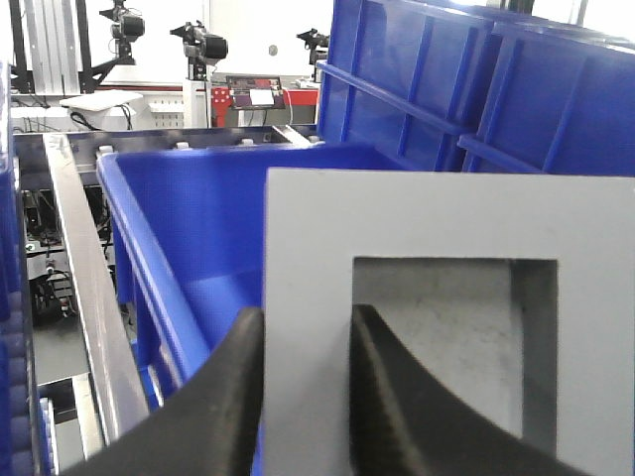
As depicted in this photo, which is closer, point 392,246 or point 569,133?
point 392,246

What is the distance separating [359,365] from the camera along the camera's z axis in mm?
102

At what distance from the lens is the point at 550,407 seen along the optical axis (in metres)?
0.117

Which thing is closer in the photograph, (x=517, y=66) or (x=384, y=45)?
(x=517, y=66)

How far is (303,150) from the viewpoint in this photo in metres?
0.599

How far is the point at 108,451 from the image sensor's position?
2.45 inches

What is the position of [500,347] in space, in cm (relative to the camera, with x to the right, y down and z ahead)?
(5.0, 3.3, 12.5)

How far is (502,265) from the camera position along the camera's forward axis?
12.2 cm

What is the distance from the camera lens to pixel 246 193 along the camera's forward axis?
579 mm

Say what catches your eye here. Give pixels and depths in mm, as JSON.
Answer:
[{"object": "blue bin", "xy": [149, 258], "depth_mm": 346}]

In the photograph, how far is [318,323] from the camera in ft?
0.345

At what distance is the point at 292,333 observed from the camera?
0.105m

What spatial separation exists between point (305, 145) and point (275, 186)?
51.1 cm

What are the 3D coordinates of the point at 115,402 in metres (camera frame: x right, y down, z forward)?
(-0.158, 0.155, 0.410)

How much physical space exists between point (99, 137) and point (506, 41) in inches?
29.26

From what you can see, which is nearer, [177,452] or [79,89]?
[177,452]

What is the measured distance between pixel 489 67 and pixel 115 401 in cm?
63.4

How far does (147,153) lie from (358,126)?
1.904ft
